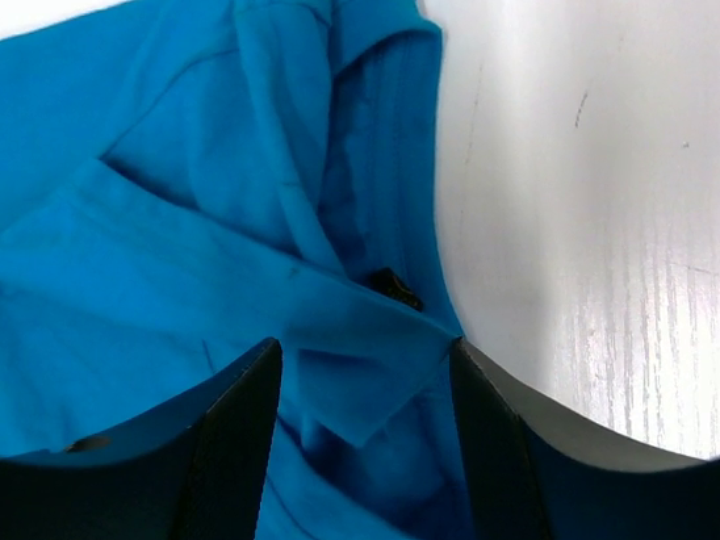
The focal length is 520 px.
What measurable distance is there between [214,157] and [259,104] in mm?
36

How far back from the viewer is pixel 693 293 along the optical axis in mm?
144

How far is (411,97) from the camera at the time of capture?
0.545 ft

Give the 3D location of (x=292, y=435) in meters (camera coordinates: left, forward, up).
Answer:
(0.023, 0.174, -0.057)

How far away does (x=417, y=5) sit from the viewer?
0.524ft

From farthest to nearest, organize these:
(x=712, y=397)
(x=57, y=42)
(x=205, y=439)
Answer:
(x=57, y=42) > (x=712, y=397) > (x=205, y=439)

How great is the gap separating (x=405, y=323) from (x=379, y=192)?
0.05m

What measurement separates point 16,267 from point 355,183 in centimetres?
12.6

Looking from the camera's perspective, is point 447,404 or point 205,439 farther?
point 447,404

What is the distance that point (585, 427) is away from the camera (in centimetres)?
8.5

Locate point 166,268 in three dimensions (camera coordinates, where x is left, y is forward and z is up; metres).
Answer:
(0.062, 0.166, 0.000)

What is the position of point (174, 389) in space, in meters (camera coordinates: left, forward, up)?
(0.071, 0.196, -0.046)

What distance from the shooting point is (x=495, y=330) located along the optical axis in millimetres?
161

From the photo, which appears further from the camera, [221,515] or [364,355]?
[364,355]

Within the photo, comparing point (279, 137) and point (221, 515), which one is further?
point (279, 137)

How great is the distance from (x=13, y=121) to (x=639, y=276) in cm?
24.8

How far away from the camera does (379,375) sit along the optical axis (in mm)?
151

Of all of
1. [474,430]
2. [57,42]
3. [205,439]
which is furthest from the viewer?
[57,42]

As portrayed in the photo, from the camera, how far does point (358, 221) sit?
0.549 feet

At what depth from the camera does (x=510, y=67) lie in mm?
162

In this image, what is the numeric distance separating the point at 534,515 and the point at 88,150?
19.7 centimetres

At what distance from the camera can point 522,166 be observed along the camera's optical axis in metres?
0.16

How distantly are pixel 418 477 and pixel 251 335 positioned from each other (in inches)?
2.68
